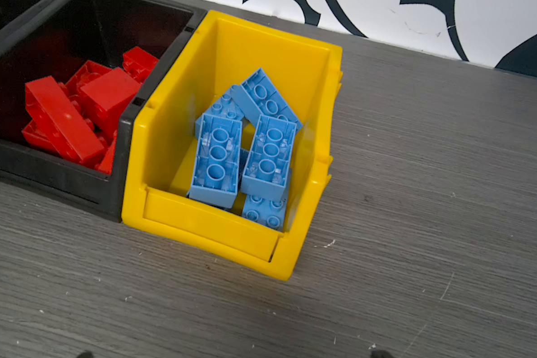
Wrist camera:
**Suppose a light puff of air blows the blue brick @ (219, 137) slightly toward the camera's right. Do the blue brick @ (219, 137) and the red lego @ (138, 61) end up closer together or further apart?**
further apart

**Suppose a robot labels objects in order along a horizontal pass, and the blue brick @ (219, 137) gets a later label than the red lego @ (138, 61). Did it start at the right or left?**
left

